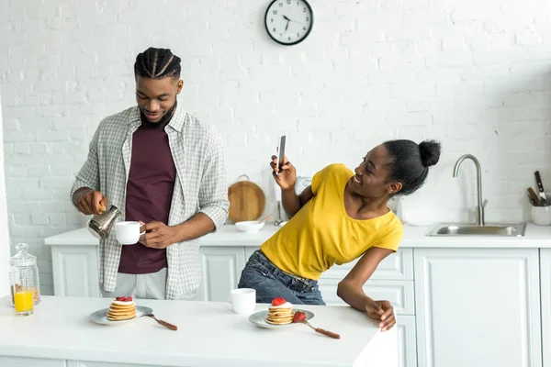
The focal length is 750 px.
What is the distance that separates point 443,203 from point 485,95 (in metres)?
0.65

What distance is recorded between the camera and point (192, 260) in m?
2.88

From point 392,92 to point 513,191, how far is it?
0.88 metres

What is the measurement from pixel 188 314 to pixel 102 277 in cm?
48

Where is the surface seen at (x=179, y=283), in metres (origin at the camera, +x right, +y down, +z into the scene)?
(-0.36, 0.37, 2.80)

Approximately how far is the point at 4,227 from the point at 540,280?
2.54m

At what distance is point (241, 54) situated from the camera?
456 cm

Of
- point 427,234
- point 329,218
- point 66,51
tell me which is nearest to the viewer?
point 329,218

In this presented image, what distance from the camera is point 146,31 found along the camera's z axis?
15.4ft

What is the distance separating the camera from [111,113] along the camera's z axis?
4.79m

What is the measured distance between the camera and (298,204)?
2.87 m

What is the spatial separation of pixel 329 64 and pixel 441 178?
0.93 meters

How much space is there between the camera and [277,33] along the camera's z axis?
176 inches

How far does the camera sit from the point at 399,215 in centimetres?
434

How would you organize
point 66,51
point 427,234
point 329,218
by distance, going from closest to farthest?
point 329,218
point 427,234
point 66,51

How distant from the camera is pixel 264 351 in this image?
2061mm

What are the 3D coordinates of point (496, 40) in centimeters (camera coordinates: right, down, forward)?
(122, -79, 416)

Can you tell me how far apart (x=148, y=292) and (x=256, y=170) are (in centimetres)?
190

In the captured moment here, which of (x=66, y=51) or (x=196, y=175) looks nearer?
(x=196, y=175)

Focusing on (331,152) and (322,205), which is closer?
(322,205)

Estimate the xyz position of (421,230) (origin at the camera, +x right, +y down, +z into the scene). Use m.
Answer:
(0.80, 0.26, 4.09)

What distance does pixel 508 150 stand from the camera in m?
4.20
